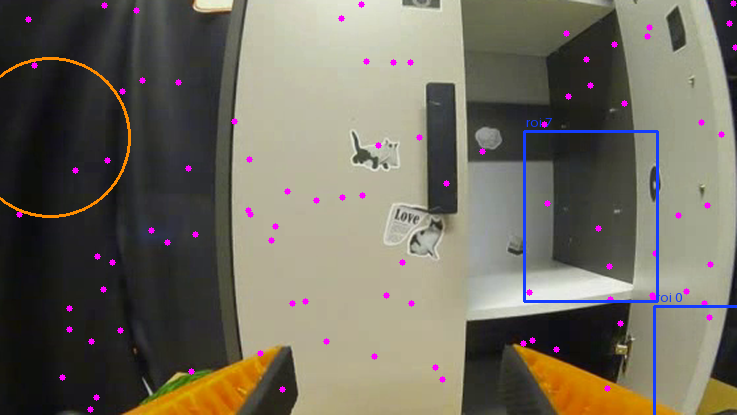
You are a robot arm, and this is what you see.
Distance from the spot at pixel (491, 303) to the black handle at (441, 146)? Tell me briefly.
approx 9.0in
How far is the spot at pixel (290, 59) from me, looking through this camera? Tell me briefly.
Close to 16.0in.
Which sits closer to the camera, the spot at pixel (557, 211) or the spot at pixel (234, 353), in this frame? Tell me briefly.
the spot at pixel (234, 353)
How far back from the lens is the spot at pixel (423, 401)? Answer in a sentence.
It's roughly 17.8in from the lens.
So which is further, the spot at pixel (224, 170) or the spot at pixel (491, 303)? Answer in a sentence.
The spot at pixel (491, 303) is the farther one.
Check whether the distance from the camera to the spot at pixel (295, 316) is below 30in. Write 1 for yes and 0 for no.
1
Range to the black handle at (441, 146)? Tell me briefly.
Depth: 15.2in.
